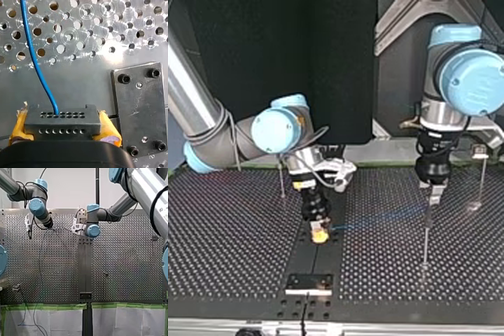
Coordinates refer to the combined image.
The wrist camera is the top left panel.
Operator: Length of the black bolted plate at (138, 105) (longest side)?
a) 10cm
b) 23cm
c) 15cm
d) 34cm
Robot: a)
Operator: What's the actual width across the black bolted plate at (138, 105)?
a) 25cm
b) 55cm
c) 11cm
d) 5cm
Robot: d)
